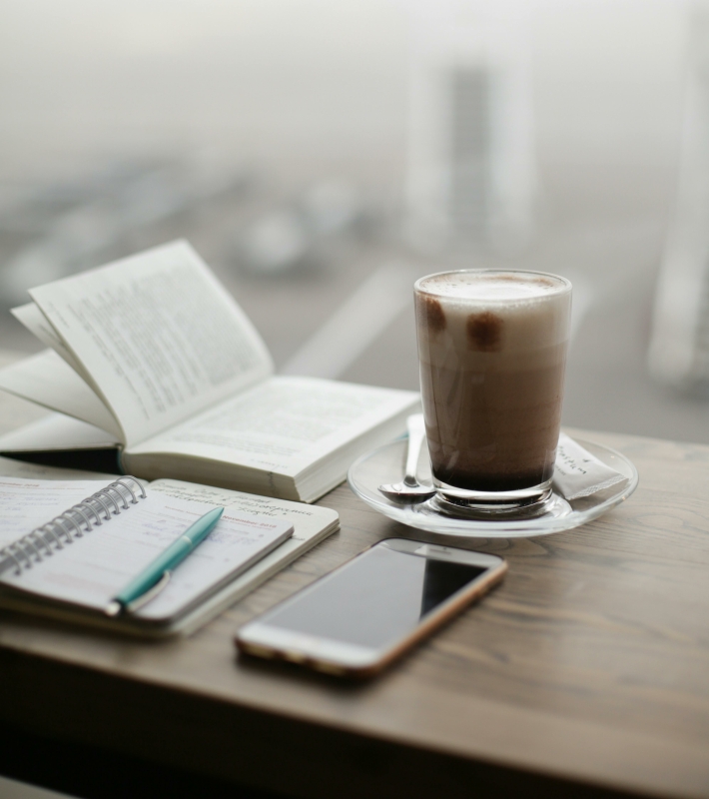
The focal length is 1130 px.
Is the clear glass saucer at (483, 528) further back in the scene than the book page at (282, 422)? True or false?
false

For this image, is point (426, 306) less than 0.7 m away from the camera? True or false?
true

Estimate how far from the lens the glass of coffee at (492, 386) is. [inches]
22.2 in

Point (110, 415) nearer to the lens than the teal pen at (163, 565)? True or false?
false

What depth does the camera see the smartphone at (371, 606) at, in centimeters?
49.5 cm

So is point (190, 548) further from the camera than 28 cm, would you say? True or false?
true

